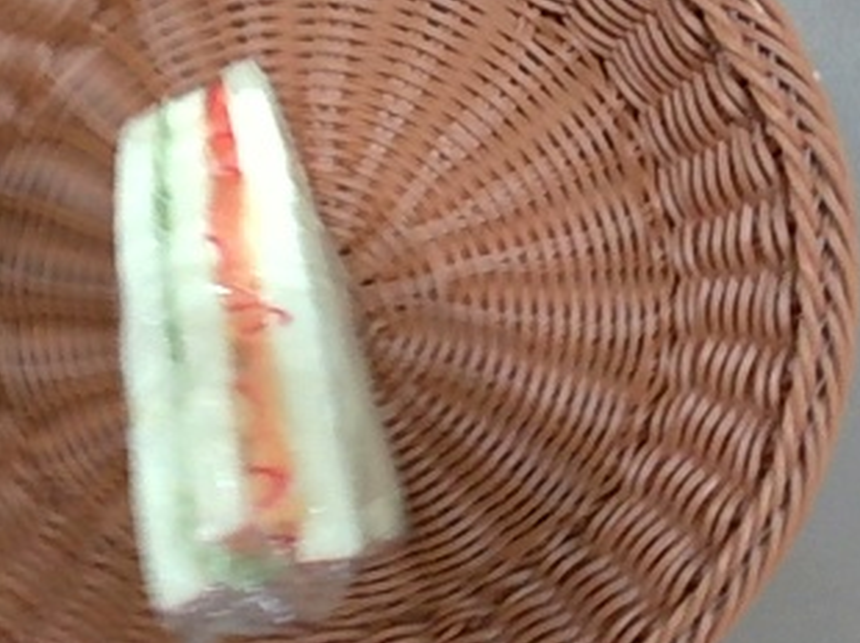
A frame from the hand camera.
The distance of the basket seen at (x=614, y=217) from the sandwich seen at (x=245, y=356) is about 0.133m.
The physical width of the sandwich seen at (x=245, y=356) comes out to 0.059m.
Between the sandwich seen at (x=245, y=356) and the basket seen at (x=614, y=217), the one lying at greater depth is the basket.
